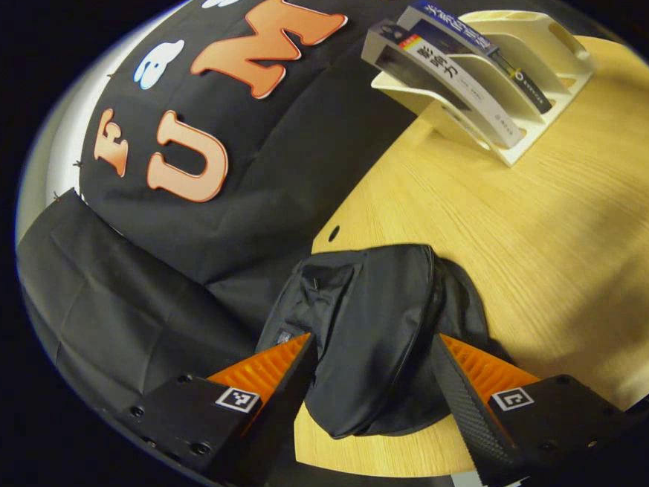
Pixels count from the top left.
Pixel 189,256 sits 0.94m from the camera.
From the look of it, pixel 496,339 is 0.15m from the camera.
The straight-line distance between pixel 514,227 and pixel 496,339 is 0.13m.
Measured from the camera, pixel 184,128 is 0.59m away.
Measured from the camera, pixel 293,298 is 0.49m away.
As the crow flies, pixel 345,225 to pixel 184,128 is 0.65m.
Checking pixel 514,227 against pixel 222,281, the farther from the camera turns out to be pixel 222,281.
The range from the camera to pixel 345,225 is 0.66m.
